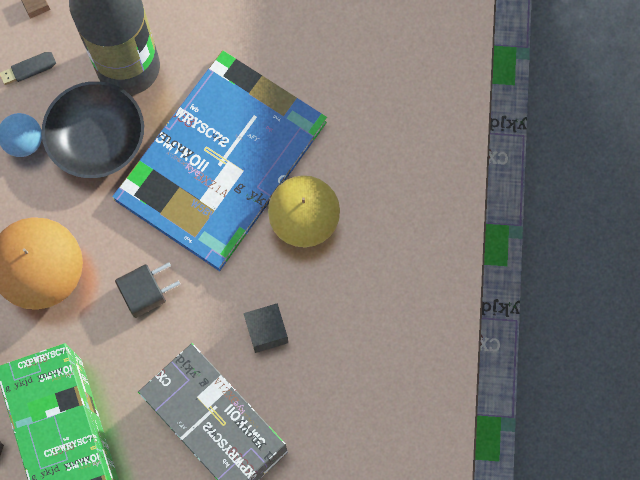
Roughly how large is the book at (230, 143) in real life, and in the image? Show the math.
Real size ≈ 17.4 cm
Opposite edges: (165, 234), (274, 83)
Size in pixels = sqrt((274 - 165)^2 + (234 - 83)^2) = 186 px
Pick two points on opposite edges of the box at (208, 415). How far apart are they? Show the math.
Real size ≈ 12.4 cm
Opposite edges: (164, 367), (263, 475)
Size in pixels = sqrt((263 - 164)^2 + (475 - 367)^2) = 147 px
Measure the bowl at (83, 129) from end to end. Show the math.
Real size ≈ 9.1 cm
Opposite edges: (42, 129), (143, 129)
Size in pixels = 143 - 42 = 101 px
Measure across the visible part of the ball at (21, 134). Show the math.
Real size ≈ 3.9 cm
Opposite edges: (21, 113), (21, 156)
Size in pixels = 156 - 113 = 43 px
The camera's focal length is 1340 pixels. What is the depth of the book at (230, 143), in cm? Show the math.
Depth = focal length * real size / size in pixels = 1340 * 17.4 / 186 = 125.4 cm
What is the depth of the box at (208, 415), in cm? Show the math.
Depth = focal length * real size / size in pixels = 1340 * 12.4 / 147 = 113.0 cm
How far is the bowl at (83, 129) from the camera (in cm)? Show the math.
Depth = focal length * real size / size in pixels = 1340 * 9.1 / 101 = 120.7 cm
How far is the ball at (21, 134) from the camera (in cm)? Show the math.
Depth = focal length * real size / size in pixels = 1340 * 3.9 / 43 = 121.5 cm
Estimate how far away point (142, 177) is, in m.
1.209
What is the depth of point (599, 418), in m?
1.208
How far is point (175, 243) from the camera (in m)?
1.208
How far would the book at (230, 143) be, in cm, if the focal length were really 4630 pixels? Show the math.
Depth = focal length * real size / size in pixels = 4630 * 17.4 / 186 = 433.1 cm
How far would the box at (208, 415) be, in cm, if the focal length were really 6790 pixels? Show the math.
Depth = focal length * real size / size in pixels = 6790 * 12.4 / 147 = 572.8 cm
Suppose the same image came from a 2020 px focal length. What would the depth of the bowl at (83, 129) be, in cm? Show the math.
Depth = focal length * real size / size in pixels = 2020 * 9.1 / 101 = 182.0 cm
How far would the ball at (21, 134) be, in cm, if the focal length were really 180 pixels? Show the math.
Depth = focal length * real size / size in pixels = 180 * 3.9 / 43 = 16.3 cm
